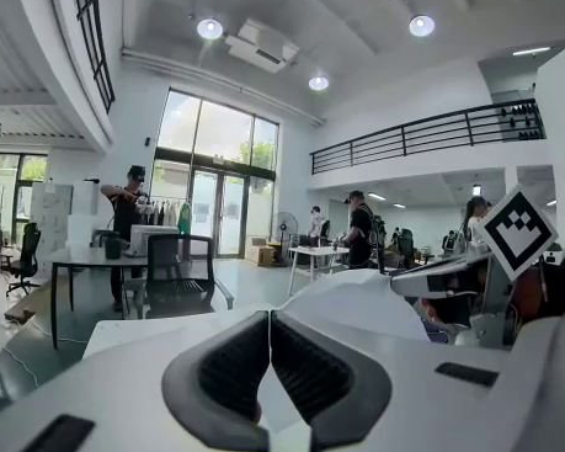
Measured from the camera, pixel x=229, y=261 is 200 inches away.
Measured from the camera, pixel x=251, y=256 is 208 inches away.
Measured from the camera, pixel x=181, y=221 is 163 inches away.
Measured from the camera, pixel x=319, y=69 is 188 inches away.
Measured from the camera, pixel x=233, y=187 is 209 inches away.
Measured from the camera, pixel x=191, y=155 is 174 inches away.
